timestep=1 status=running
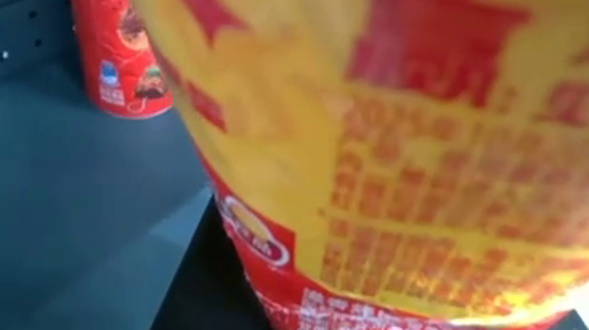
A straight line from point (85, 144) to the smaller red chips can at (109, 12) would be 9.4 centimeters long.
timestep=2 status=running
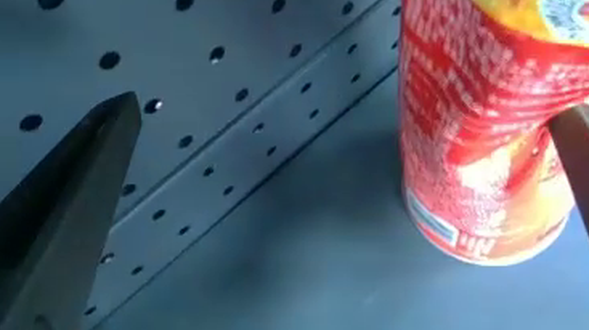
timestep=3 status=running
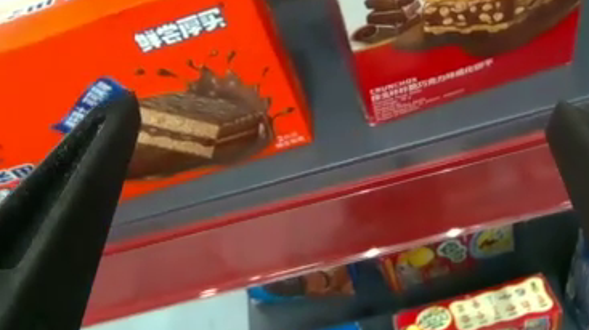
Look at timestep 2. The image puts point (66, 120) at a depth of 13.9 centimeters.
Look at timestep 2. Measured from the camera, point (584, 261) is 20.2 centimeters away.
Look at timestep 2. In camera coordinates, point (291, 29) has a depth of 17.6 centimeters.
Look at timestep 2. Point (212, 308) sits 22.5 centimeters from the camera.
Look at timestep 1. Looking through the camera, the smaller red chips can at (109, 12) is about 28.4 centimeters away.
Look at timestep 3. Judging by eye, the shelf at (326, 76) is 27.4 centimeters from the camera.
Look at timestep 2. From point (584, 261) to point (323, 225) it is 10.5 centimeters.
